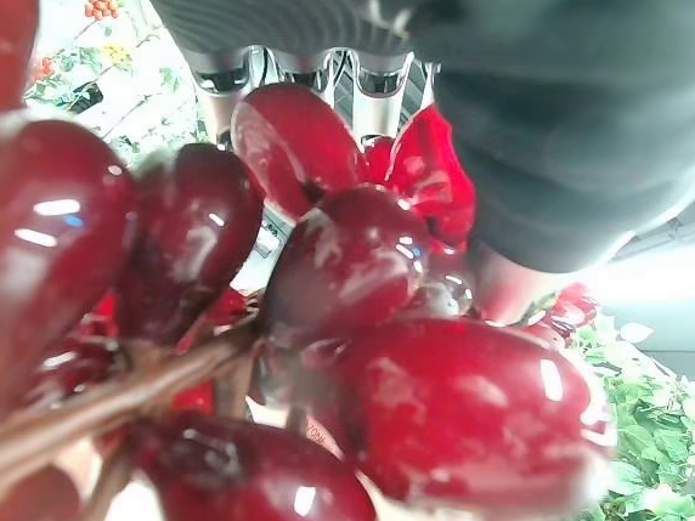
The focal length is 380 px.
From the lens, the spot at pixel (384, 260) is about 0.08 m away.
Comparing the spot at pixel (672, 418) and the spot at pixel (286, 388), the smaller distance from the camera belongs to the spot at pixel (286, 388).
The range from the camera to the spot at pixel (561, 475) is 0.07 m.
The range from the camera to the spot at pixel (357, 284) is 0.08 m.
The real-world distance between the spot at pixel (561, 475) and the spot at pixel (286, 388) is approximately 0.06 m.
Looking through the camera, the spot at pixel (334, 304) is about 0.08 m away.
